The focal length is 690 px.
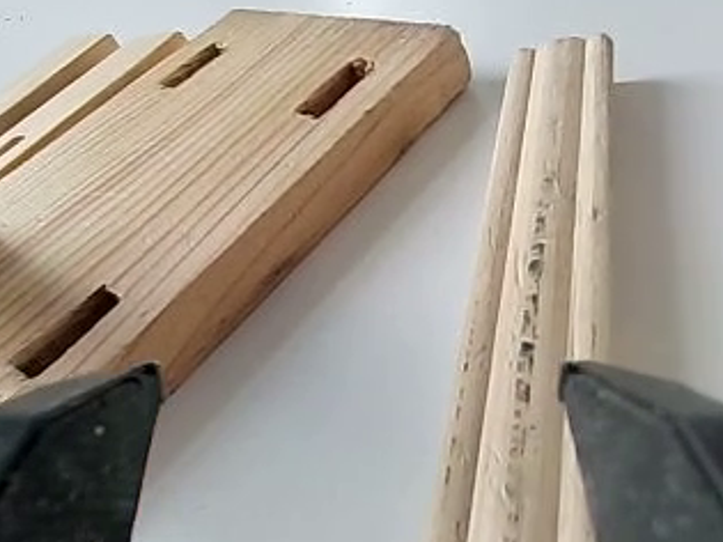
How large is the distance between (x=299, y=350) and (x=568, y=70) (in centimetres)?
12.9

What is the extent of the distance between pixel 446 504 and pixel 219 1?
1.193ft

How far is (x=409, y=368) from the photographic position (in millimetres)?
182

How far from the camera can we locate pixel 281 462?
171 millimetres

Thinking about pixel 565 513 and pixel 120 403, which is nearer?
pixel 120 403

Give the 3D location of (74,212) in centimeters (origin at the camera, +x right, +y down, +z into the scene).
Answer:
(-9.9, -2.0, 24.9)

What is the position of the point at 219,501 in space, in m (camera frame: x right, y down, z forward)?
(-0.035, 0.057, 0.168)

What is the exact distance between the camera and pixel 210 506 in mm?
168

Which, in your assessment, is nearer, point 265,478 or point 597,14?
point 265,478

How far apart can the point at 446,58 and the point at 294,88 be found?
5.6 centimetres

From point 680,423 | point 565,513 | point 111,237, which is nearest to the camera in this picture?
point 680,423

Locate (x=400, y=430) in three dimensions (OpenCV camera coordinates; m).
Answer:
(0.010, 0.039, 0.168)

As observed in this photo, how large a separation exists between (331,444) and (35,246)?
132 millimetres

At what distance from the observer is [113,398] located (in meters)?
0.086

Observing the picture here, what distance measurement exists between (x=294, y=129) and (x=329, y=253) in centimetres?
4.7

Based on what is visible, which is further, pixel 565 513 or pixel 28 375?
pixel 28 375

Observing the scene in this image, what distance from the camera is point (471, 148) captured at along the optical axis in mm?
249

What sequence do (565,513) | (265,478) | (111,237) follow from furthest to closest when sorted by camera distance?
(111,237) → (265,478) → (565,513)

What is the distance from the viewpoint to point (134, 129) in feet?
0.928

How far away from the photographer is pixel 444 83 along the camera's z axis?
26.4 centimetres

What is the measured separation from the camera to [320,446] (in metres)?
0.171

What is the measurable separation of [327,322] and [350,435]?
4.3 centimetres

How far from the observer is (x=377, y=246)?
0.223 metres
